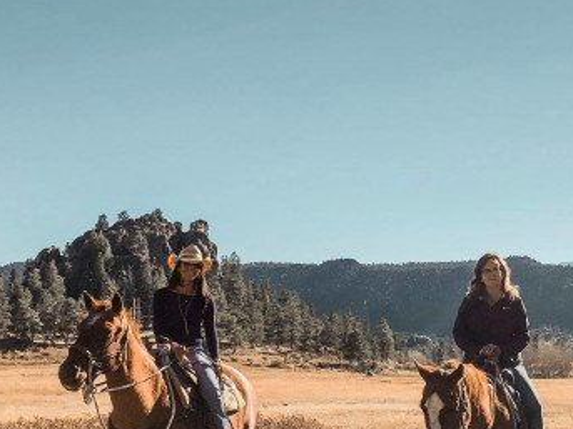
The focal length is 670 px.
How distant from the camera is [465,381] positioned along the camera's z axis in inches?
272

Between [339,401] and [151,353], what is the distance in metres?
46.5

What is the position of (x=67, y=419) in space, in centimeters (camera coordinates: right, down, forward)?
(-829, 812, 2762)

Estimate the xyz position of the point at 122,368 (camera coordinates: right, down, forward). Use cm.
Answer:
(-185, 183, 822)

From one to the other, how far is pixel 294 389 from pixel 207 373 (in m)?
60.2

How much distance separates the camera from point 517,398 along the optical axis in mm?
8130

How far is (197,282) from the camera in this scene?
9.87m

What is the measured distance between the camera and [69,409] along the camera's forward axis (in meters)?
42.9

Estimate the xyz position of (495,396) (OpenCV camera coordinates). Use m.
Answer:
(2.56, 2.26, 7.82)

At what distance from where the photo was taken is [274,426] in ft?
80.9

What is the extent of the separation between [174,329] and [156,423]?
1514 millimetres

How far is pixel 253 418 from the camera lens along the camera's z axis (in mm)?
11095

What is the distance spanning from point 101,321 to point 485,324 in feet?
15.5

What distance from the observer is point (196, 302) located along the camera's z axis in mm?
9798

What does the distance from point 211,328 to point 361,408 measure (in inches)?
1556

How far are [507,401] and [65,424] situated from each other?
21.0m

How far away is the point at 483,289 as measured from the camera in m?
8.71

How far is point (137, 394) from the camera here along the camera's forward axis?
8360 mm
